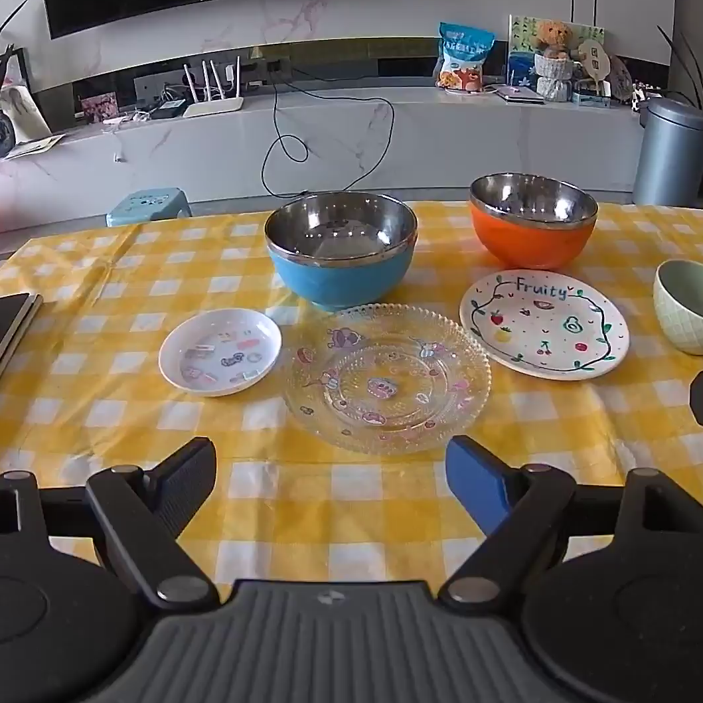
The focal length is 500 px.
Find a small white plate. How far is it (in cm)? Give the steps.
Pixel: (220, 351)
Endpoints: (158, 361), (281, 343)
Apparent size = sqrt((281 - 158)^2 + (361 - 343)^2) = 124 px
True size: about 9.7 cm
Distance from the camera = focal length * true size / apparent size = 500 * 9.7 / 124 = 39.1 cm
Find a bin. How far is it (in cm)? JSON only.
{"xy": [670, 150], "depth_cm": 124.9}
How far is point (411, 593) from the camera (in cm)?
6.0
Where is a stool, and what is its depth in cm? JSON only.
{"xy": [149, 206], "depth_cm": 128.1}
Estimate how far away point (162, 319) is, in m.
0.432
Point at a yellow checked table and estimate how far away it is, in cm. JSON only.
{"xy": [302, 522], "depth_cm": 26.7}
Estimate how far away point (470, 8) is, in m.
1.410
